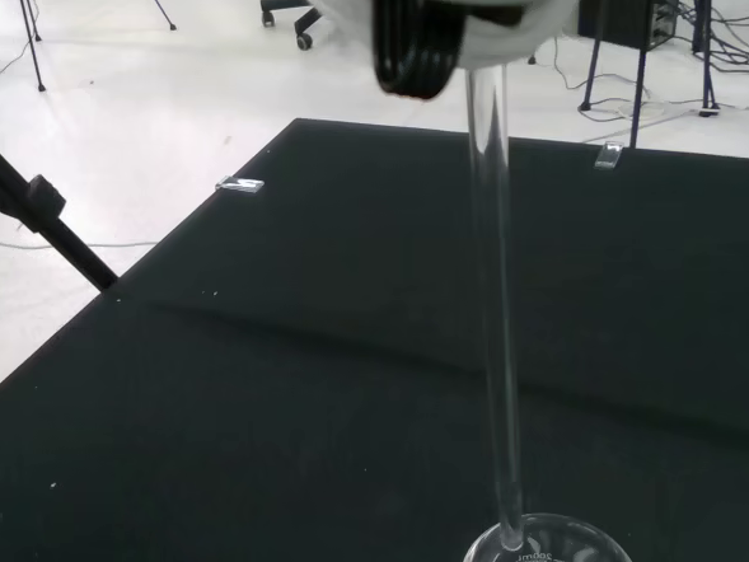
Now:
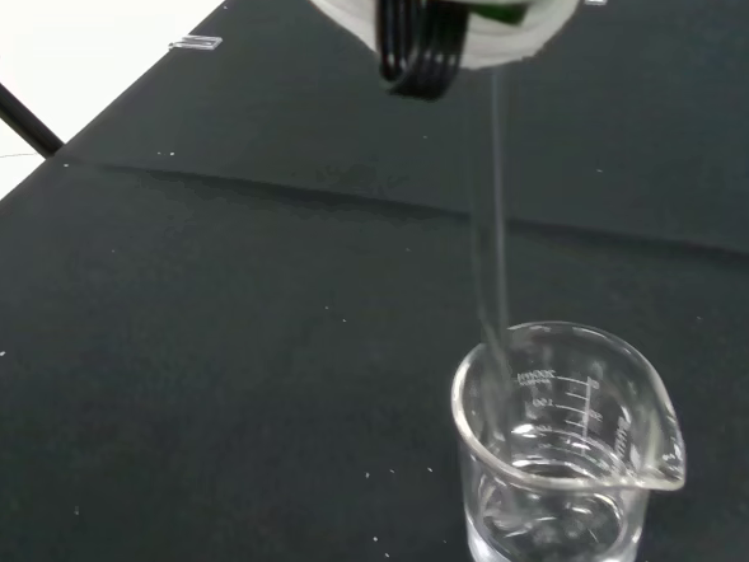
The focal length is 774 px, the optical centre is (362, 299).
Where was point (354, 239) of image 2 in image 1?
[376, 388]
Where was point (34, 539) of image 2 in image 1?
out of view
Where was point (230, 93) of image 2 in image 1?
[269, 236]
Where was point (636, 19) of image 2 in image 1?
[641, 184]
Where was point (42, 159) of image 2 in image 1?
[98, 293]
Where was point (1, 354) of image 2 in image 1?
[53, 485]
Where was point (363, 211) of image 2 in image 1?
[385, 361]
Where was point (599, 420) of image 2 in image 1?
out of view
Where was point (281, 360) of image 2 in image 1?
[306, 507]
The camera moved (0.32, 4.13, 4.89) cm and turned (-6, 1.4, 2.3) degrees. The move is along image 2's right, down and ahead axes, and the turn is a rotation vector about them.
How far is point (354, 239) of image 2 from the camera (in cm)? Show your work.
Same point in image 1: (376, 388)
Lens distortion: small
Corrected for the turn = (376, 388) rotated by (6, -1.4, -2.3) degrees = (359, 306)
Shift in y = 306 − 239 = 67 px
Pixels from centre = 306 − 299 = 7 px
Depth = (focal length × move down − pixels from centre × move ahead) / shift = (774 × 4.13 − 7 × 4.89) / 67 = (3196.62 − 34.23) / 67 = 3162.39 / 67 = 47.2 cm
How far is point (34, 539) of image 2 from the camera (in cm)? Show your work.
Same point in image 1: out of view, so can't triangulate
Depth by eye ≈ 34.9 cm
